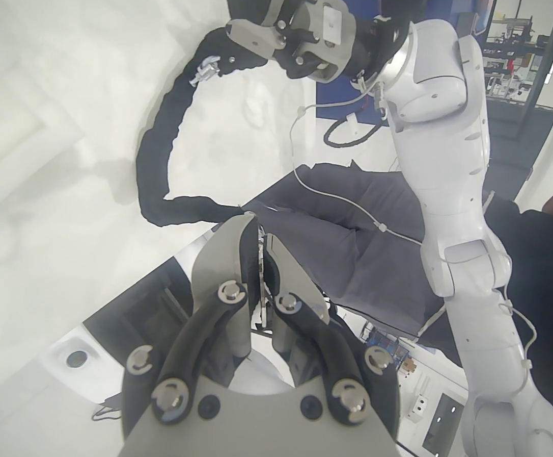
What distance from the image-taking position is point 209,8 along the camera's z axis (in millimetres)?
286

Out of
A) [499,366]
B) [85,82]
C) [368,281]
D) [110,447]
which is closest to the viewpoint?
[85,82]

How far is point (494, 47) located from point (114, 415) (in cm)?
613.6

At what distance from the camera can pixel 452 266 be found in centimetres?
39.5

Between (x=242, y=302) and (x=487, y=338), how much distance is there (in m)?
0.462

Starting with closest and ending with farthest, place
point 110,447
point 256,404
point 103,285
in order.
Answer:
point 256,404, point 103,285, point 110,447

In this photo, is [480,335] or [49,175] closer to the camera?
[49,175]

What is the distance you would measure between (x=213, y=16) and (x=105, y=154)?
0.214 meters

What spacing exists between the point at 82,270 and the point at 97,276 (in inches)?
0.81

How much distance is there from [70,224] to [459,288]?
0.557 meters

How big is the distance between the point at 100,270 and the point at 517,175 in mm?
4988

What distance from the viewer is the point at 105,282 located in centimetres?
30.4

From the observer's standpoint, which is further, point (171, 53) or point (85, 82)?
point (171, 53)

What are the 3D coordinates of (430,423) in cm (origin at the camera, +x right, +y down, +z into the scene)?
(303.6, 381.2, 451.0)

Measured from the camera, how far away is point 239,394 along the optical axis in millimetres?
60

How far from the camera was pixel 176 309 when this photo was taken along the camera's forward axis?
86.2 centimetres

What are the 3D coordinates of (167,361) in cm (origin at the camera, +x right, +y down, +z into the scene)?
(-3.1, 3.8, 6.6)

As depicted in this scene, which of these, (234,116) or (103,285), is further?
(234,116)

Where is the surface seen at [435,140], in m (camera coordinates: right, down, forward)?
(0.194, -0.108, 0.304)

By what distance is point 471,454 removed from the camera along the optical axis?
0.330 meters

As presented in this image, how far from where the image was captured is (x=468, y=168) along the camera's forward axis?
0.308 m

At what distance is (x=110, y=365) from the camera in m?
0.679

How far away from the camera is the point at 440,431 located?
14.188ft
